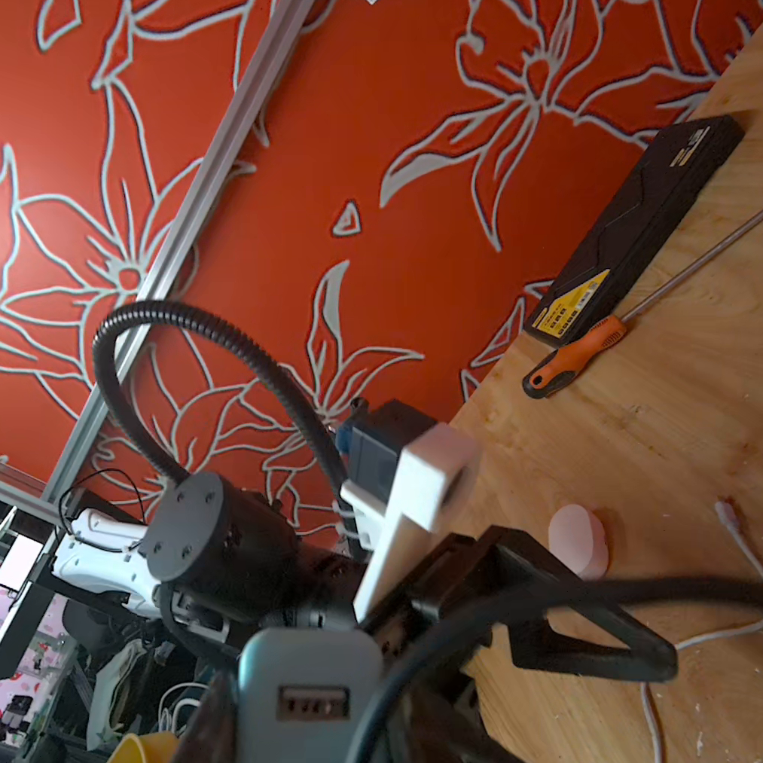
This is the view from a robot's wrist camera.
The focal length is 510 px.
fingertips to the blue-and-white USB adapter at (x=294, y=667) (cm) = 1.1
